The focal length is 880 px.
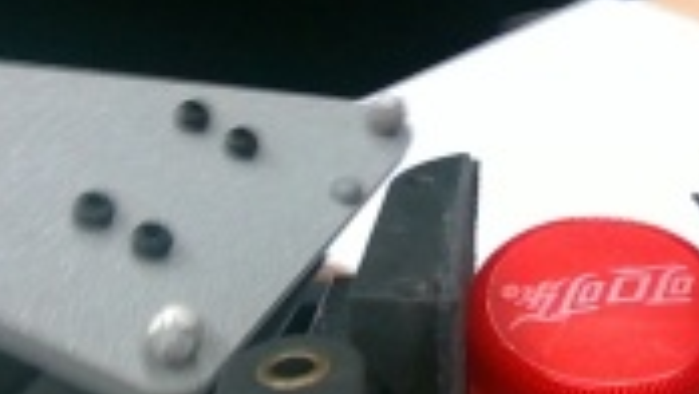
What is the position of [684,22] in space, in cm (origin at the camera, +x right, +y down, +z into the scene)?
(24.2, -12.7, 59.8)

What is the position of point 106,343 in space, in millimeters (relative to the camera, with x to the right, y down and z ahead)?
(-21, 13, 82)

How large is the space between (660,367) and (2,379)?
0.211ft

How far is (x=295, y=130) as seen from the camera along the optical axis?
0.418 feet

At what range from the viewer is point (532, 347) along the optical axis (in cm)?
8.4

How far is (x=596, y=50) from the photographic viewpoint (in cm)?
58.2

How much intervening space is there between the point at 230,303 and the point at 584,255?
0.042 m

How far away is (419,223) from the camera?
0.087 metres

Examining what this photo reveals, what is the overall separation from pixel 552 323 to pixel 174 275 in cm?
4.7

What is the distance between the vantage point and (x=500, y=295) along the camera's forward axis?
0.091 metres

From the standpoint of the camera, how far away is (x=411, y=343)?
0.074 metres

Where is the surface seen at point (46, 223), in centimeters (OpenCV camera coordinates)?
(-3.4, 0.3, 10.8)

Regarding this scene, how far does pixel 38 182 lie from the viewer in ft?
0.363

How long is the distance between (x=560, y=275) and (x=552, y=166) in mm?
400

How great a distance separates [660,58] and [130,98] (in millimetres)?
505

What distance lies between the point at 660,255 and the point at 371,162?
4.2cm

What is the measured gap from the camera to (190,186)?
0.117 m

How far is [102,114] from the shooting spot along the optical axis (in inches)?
4.65
